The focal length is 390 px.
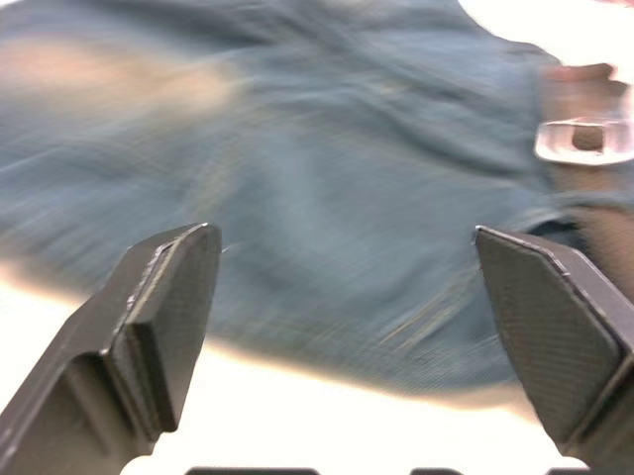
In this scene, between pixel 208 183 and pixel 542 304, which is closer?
pixel 542 304

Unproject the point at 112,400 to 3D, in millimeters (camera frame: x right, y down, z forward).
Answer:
(-33, 27, 64)

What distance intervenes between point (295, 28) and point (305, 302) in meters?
0.27

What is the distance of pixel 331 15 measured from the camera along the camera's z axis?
0.36 metres

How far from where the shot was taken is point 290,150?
25.3 cm

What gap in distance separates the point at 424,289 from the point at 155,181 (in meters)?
0.15

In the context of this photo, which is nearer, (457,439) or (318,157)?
(457,439)

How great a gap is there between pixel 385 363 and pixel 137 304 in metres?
0.13

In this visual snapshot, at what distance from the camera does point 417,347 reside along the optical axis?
0.18m

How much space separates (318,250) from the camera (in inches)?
7.94

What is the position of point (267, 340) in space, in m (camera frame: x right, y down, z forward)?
(-0.020, 0.047, 0.173)

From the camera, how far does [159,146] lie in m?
0.24

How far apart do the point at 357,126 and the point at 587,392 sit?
24.2 cm

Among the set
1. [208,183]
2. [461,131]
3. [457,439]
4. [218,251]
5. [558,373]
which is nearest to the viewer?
[558,373]

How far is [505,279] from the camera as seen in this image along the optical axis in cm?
9.2

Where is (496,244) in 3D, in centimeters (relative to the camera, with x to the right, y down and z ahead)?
(4.5, 0.2, 9.7)

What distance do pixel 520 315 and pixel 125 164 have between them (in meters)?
0.21

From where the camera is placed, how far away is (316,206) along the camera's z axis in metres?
0.22

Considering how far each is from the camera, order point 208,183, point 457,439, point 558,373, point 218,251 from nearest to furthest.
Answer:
point 558,373
point 218,251
point 457,439
point 208,183

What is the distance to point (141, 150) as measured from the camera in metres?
0.23

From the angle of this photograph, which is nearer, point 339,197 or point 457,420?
point 457,420

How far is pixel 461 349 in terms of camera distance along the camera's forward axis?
173mm

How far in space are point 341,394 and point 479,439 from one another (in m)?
0.06
